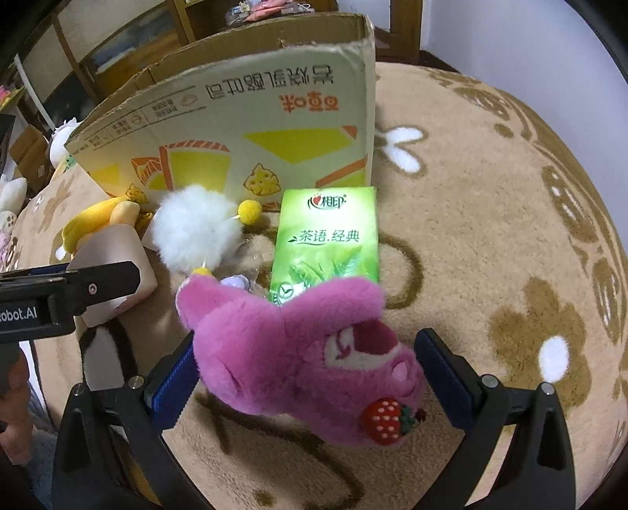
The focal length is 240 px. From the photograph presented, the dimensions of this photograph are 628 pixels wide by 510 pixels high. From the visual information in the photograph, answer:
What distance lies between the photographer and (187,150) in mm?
118

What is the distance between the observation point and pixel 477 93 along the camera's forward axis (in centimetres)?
22.5

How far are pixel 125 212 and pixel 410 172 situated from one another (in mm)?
217

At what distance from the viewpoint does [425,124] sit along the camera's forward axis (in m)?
0.190

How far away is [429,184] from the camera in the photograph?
6.24 inches

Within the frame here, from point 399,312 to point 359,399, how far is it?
0.069m

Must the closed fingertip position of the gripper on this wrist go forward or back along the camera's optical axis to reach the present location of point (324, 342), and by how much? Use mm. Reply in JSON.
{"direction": "back", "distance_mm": 49}

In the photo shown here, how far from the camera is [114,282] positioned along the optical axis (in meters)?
0.096

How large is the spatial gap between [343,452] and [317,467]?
0.017 metres

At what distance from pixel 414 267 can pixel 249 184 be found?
4.43 inches

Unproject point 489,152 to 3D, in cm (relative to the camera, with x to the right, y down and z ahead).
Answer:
(16.3, -10.0, 16.3)

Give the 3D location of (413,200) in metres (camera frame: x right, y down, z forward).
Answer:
(0.070, -0.042, 0.155)

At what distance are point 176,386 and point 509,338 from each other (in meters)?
0.173

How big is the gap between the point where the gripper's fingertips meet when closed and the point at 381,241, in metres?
0.065

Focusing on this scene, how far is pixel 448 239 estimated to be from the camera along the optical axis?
0.139 metres

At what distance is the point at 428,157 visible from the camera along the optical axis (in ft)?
0.558

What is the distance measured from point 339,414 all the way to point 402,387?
0.023 m

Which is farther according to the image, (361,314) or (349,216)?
(349,216)

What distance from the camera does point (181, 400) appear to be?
69 mm

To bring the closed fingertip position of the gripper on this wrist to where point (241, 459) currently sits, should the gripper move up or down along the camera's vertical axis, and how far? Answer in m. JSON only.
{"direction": "down", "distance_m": 0.081}

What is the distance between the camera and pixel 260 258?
0.504 ft

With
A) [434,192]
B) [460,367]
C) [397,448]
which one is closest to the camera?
[460,367]

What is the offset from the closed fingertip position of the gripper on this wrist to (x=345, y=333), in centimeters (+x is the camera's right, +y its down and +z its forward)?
(1.0, -1.1, -4.8)

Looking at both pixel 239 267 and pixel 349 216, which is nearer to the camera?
pixel 349 216

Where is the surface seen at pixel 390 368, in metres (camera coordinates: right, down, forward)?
(0.026, 0.036, 0.073)

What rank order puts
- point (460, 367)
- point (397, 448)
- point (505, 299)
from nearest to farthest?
point (460, 367) → point (397, 448) → point (505, 299)

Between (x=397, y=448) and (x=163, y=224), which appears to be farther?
(x=163, y=224)
